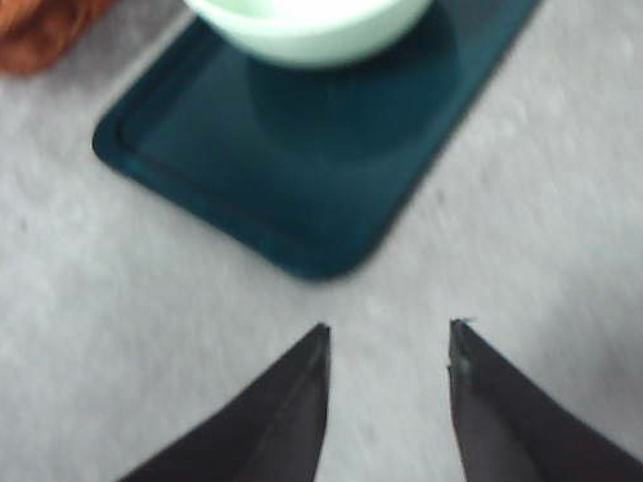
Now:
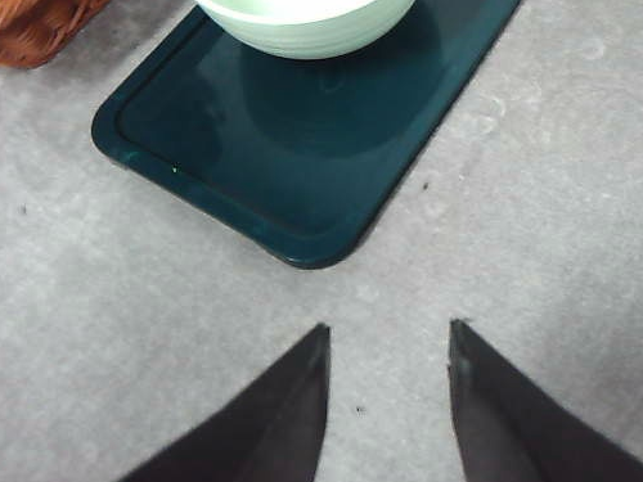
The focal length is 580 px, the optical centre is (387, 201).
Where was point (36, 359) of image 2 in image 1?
[35, 380]
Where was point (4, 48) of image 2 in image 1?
[3, 56]
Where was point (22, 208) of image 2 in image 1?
[22, 222]
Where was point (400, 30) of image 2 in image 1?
[413, 30]
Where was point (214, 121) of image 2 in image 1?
[219, 129]
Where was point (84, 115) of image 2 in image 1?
[85, 124]
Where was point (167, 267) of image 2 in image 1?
[170, 284]
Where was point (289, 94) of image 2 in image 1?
[297, 100]
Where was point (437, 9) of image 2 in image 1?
[454, 10]
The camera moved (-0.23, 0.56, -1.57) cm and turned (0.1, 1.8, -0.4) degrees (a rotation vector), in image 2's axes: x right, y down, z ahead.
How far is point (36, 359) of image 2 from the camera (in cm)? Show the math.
Same point in image 1: (35, 380)
Lens distortion: small
Without the rotation = (35, 380) rotated by (-0.1, -1.8, 0.4) degrees = (8, 382)
Disparity in x = 8 − 36 = -28 px
Pixels from centre = 8 − 387 = -379 px
Depth = (focal length × move right − pixels from centre × move ahead) ÷ disparity = (580 × (-0.23) − (-379) × (-1.57)) ÷ (-28) = (-133.4 − 595.03) ÷ (-28) = -728.43 ÷ (-28) = 26.0 cm
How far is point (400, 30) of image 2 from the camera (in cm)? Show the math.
Same point in image 1: (413, 30)
Lens distortion: small
Without the rotation = (413, 30) rotated by (-0.1, -1.8, 0.4) degrees = (396, 31)
Disparity in x = 396 − 400 = -4 px, too small to triangulate
Depth by eye ≈ 32.3 cm
